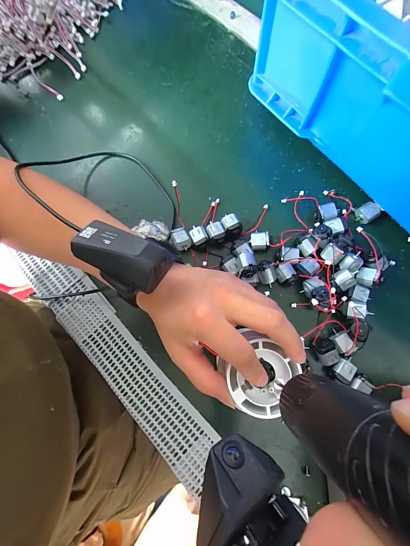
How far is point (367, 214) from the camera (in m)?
0.264
